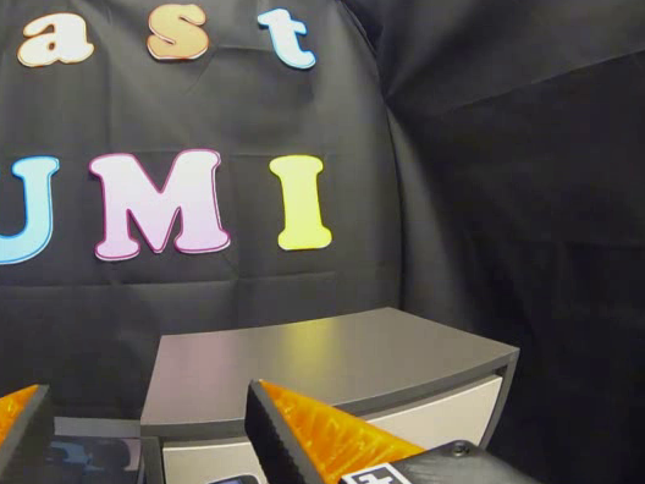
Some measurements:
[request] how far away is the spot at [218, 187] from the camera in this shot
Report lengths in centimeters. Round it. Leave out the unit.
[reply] 104
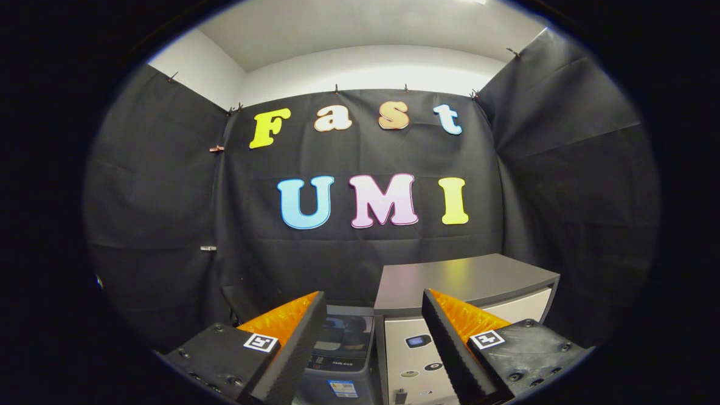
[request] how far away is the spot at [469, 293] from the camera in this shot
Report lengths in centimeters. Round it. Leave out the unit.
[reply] 28
